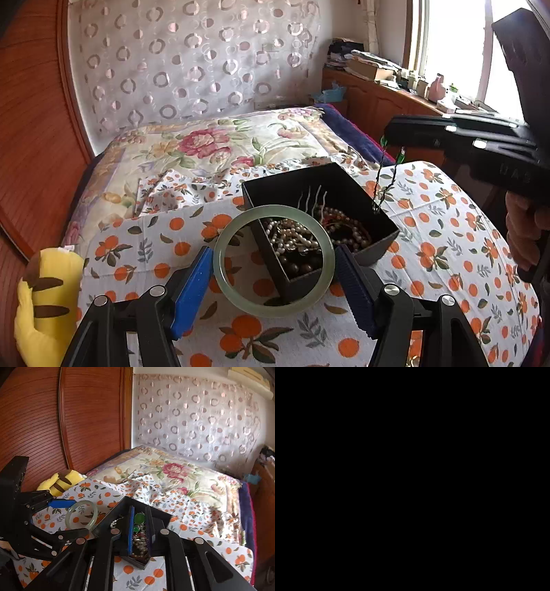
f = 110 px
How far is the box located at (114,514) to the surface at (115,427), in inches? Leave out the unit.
44.2

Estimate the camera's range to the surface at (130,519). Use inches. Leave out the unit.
3.7

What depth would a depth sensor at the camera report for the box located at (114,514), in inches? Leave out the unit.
10.1

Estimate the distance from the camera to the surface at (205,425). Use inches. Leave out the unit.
56.3

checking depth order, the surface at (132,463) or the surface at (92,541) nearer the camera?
surface at (92,541)

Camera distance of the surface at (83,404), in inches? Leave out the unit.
28.0

